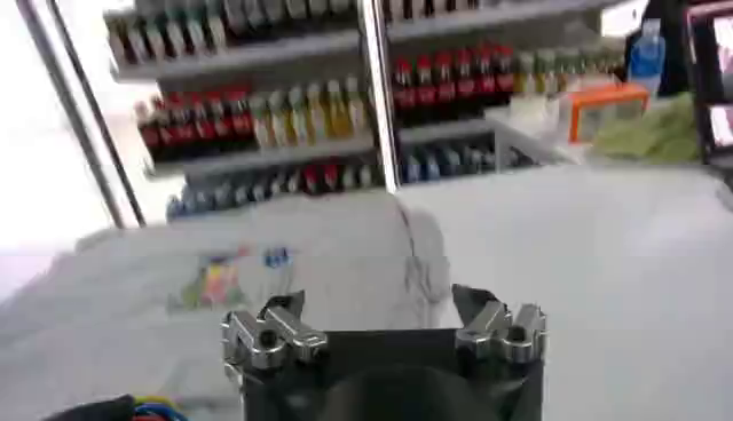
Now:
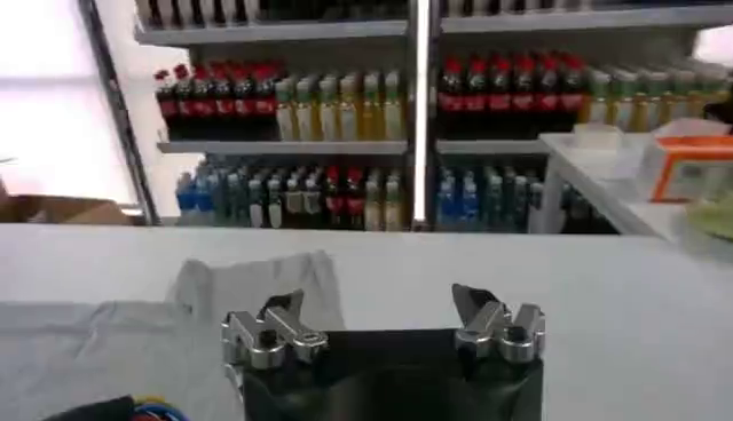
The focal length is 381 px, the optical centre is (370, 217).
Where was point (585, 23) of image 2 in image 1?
[509, 16]
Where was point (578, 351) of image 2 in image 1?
[517, 230]
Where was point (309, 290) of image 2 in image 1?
[324, 231]
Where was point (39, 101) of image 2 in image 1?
out of view
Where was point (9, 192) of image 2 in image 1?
out of view
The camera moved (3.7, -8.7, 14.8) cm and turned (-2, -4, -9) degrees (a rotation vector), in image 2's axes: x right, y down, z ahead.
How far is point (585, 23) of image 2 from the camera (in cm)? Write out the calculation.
Same point in image 1: (509, 16)
Lens distortion: small
Without the rotation = (509, 16) rotated by (2, 4, 9) degrees = (576, 20)
Parallax in x = 576 - 585 = -9 px, too small to triangulate
Depth by eye: about 104.0 cm
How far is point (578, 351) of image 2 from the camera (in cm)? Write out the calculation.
Same point in image 1: (517, 230)
Lens distortion: small
Without the rotation = (517, 230) rotated by (2, 4, 9) degrees = (545, 243)
Parallax in y = 243 - 351 = -108 px
Pixels from centre = 243 - 217 = 26 px
Depth = (focal length * move down - pixels from centre * move ahead) / parallax = (381 * (-8.7) - 26 * 14.8) / (-108) = (-3314.7 - 384.8) / (-108) = -3699.5 / (-108) = 34.3 cm
